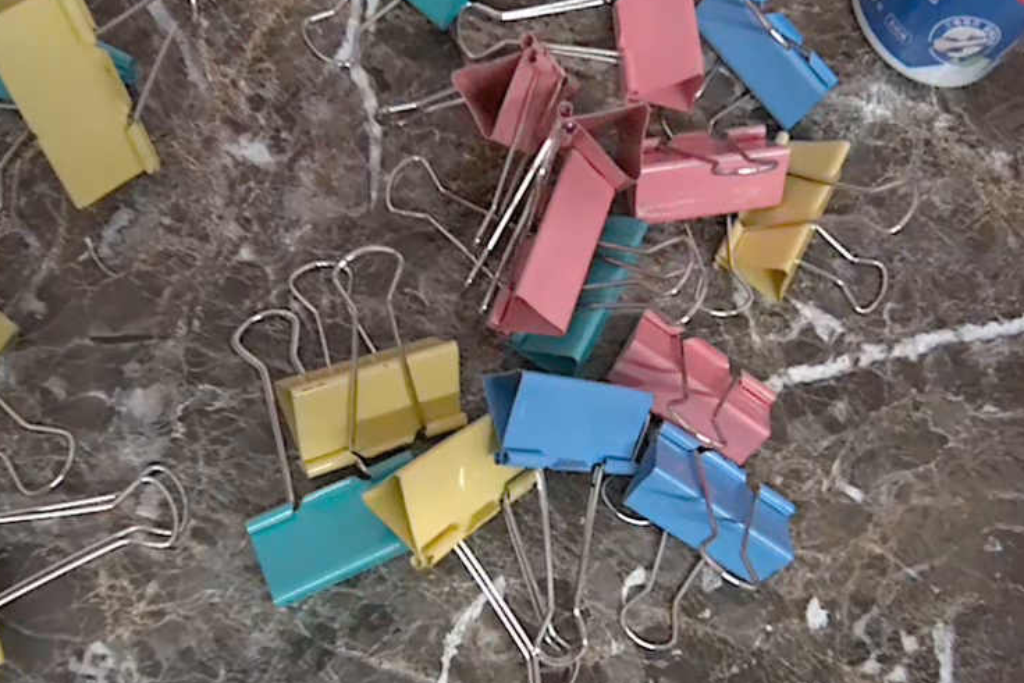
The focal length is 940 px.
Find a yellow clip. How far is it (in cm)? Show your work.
Location: (31, 25)
Edge pixels: (20, 109), (111, 60)
Size in the image = √((111 - 20)² + (109 - 60)²) = 103 px
Actual size ≈ 2.6 cm
Depth = focal length × actual size / size in the image = 940 × 2.6 / 103 = 23.7 cm
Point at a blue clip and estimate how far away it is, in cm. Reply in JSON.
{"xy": [754, 36], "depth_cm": 31.9}
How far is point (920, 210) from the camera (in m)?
0.338
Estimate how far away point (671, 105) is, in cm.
31.7
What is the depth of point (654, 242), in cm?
31.5
